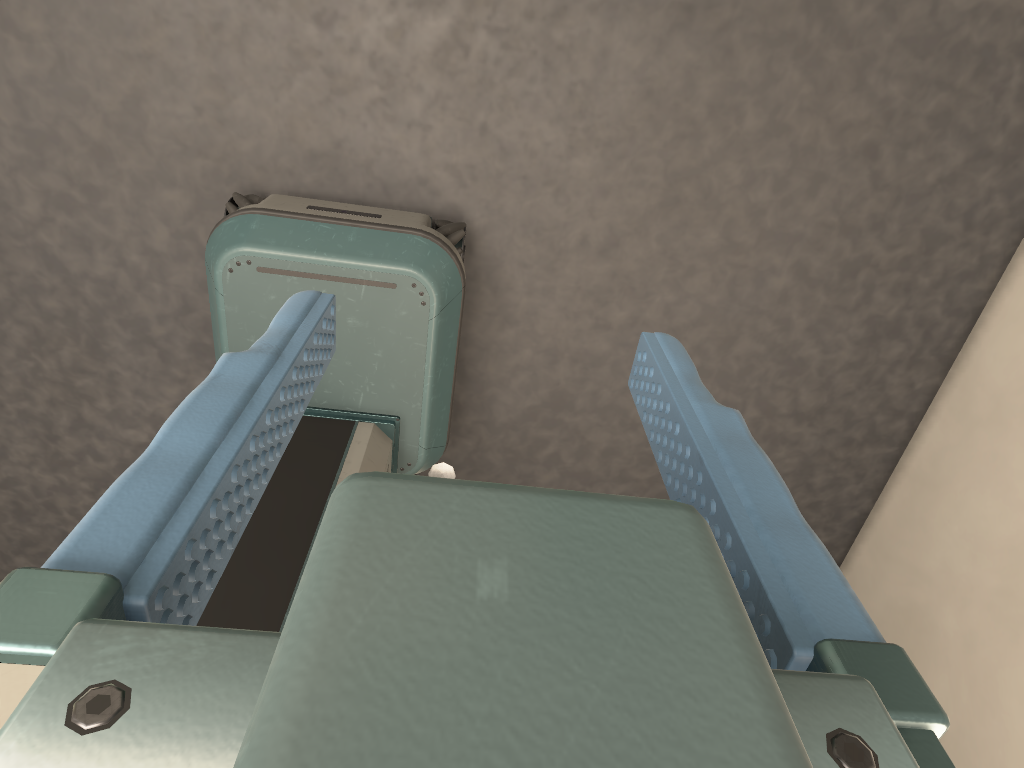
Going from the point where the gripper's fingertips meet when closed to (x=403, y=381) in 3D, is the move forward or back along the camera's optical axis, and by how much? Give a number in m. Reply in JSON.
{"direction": "forward", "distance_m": 1.037}

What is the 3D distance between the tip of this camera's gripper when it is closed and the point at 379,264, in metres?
0.971

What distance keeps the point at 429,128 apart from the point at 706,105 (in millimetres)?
544

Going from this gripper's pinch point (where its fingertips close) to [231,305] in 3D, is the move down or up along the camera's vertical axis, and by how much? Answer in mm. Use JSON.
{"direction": "up", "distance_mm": 130}

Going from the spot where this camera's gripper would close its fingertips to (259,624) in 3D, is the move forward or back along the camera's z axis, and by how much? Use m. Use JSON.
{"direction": "forward", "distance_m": 0.634}

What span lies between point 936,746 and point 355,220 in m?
1.166

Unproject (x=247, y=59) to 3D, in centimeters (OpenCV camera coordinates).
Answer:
(-49.4, -60.6, 115.4)

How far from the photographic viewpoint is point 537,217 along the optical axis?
4.302 ft

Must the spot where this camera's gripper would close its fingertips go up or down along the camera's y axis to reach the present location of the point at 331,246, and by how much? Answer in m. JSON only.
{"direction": "up", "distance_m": 0.232}

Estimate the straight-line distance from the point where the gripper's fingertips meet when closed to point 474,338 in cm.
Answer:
128.7

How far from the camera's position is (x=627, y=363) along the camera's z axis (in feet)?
4.890

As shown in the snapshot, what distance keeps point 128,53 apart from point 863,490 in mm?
1985

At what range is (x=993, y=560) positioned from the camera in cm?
133.9

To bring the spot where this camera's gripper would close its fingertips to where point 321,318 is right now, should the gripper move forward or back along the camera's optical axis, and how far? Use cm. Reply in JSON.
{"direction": "back", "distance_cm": 2.1}

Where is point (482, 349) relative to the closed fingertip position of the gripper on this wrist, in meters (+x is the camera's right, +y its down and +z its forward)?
(-0.063, -0.070, 1.296)

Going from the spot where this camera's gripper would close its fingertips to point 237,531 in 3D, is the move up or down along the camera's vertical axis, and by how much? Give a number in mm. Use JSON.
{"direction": "down", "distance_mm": 37}

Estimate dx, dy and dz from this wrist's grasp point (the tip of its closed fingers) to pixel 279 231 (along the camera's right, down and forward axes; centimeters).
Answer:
(-40.5, -25.8, 92.7)

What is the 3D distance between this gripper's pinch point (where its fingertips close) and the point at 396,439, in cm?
112.7

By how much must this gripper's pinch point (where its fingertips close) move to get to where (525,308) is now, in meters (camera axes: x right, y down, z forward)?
(0.037, -0.161, 1.246)

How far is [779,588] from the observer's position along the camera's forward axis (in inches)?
3.55
